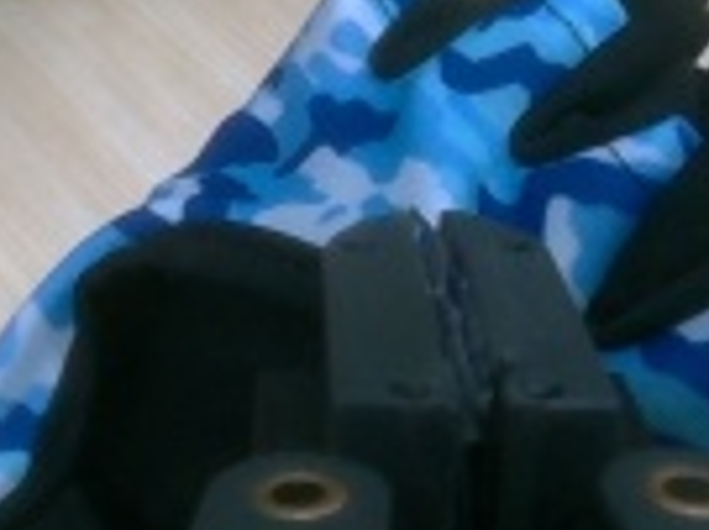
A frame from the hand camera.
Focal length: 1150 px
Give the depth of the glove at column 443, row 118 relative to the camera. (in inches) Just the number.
5.3
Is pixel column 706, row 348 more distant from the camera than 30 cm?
no
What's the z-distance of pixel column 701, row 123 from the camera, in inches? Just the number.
5.4
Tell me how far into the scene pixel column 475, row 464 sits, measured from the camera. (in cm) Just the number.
8.1
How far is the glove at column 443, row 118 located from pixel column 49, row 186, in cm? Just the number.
12.1
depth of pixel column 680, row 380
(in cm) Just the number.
12.8
